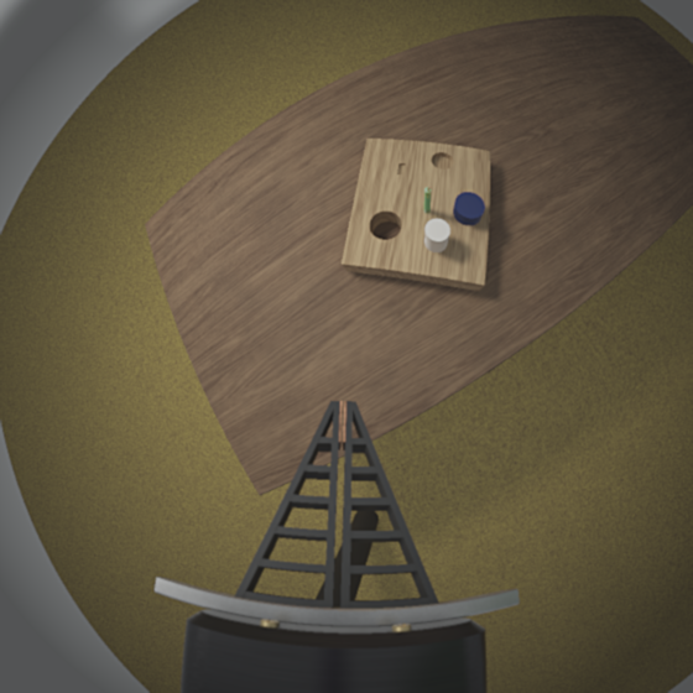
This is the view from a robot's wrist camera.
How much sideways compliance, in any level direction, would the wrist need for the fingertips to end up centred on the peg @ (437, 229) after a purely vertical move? 17.5 cm
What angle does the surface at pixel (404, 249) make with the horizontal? 0°
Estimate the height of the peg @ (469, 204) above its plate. 2.3 cm
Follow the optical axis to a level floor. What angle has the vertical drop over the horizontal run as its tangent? 77°
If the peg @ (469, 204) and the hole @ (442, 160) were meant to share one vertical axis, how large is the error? 8.8 cm
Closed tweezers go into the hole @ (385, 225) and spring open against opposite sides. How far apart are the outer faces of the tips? 4.2 cm
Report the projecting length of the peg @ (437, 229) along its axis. 3.8 cm
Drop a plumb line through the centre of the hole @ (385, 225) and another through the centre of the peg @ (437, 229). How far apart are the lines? 6.8 cm
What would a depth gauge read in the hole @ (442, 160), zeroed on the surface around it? 1.1 cm
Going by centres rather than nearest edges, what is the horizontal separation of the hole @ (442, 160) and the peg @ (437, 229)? 12.8 cm
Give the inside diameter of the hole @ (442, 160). 3.1 cm
